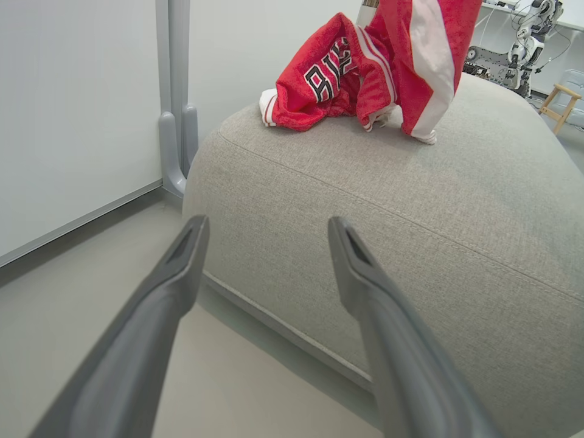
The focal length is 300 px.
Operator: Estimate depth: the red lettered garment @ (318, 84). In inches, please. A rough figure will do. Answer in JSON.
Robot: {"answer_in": 14}
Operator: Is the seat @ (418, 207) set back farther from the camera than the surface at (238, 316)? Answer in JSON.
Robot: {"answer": false}
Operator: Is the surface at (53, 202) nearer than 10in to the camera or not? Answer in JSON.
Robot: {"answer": false}
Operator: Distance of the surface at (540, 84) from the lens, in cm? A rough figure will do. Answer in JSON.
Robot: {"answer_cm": 285}
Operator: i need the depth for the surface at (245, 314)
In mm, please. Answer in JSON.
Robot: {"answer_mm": 545}
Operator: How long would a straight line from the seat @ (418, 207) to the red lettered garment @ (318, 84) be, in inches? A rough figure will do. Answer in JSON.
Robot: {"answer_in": 7}
